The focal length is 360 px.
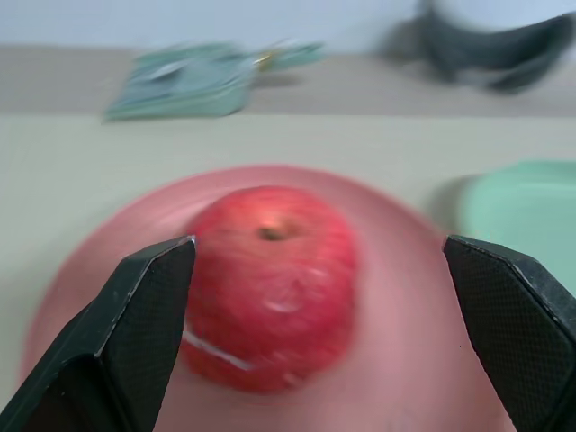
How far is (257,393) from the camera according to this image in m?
0.136

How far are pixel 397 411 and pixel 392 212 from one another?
10.7 centimetres

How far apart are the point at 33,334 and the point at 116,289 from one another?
109mm

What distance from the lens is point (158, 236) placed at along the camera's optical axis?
200 mm

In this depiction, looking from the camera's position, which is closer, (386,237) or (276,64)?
(386,237)

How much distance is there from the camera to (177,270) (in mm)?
89

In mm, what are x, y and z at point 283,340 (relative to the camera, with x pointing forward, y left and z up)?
(116, 2, -40)

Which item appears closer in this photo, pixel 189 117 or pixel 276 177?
pixel 276 177

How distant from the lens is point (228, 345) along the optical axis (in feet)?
0.387

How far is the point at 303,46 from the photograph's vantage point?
1.154 feet

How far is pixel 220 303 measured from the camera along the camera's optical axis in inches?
4.43

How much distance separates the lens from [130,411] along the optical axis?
6.3cm

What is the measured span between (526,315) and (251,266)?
75 millimetres

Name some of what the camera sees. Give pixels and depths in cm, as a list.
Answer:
- red apple (269, 283): 11.3 cm
- pink plate (100, 252): 18.0 cm

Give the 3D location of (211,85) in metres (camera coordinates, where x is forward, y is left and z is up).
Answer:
(0.347, 0.075, 0.129)

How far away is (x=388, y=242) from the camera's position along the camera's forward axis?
0.677ft

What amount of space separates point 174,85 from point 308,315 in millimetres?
313

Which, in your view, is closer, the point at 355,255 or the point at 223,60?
the point at 355,255
